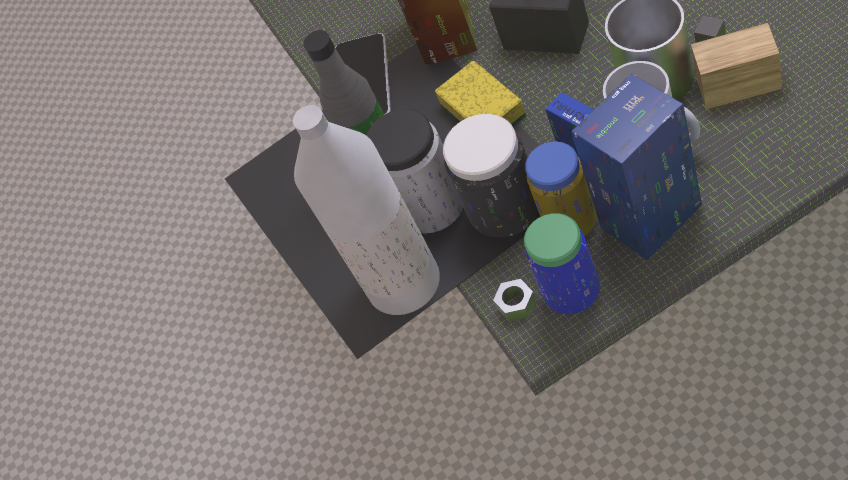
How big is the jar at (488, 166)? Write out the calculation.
Actual size ≈ 14.4 cm
Edge pixels: (467, 118), (518, 232)
Size in pixels = √((518 − 467)² + (232 − 118)²) = 125 px
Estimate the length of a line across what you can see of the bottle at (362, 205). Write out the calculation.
Actual size ≈ 8.6 cm
Edge pixels: (325, 230), (395, 185)
Size in pixels = √((395 − 325)² + (230 − 185)²) = 83 px
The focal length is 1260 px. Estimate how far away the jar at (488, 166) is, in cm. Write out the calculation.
Distance = focal length × actual size / size in pixels = 1260 × 14.4 / 125 = 145.2 cm
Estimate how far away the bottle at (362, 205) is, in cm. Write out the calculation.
Distance = focal length × actual size / size in pixels = 1260 × 8.6 / 83 = 130.6 cm
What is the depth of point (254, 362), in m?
2.315
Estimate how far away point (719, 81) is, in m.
1.424
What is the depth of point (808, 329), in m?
2.043
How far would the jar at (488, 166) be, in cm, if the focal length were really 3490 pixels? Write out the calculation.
Distance = focal length × actual size / size in pixels = 3490 × 14.4 / 125 = 402.0 cm
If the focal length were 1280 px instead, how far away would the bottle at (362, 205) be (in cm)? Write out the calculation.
Distance = focal length × actual size / size in pixels = 1280 × 8.6 / 83 = 132.6 cm
